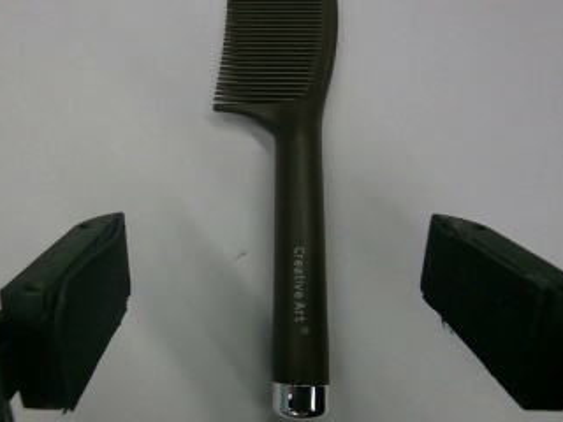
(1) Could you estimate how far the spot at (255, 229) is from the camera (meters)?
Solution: 0.155 m
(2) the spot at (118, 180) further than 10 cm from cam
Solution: yes
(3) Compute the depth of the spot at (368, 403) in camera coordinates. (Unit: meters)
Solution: 0.143 m
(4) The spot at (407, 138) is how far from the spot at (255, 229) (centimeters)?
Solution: 7.9 cm
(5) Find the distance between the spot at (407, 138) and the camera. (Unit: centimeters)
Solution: 17.4 cm
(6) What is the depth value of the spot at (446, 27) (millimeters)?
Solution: 193 mm
